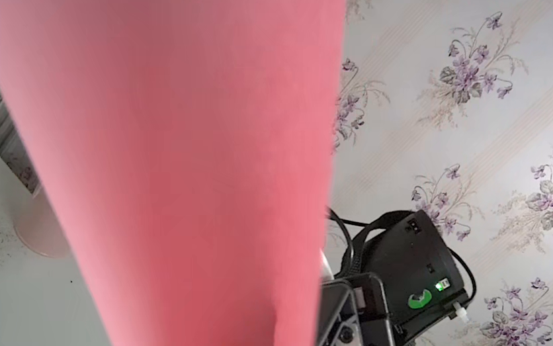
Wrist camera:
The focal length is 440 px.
Prompt: camera to pixel (493,120) distance pls
Report lengths in inches. No need to be exact.
Response: approx. 27 inches

Prompt: Is it more than 60 inches from the camera to pixel (396,151)?
Response: no

Prompt: How far does the camera sit from pixel (542,104)? Report lengths in inches. No need to be exact.
Response: approx. 26 inches

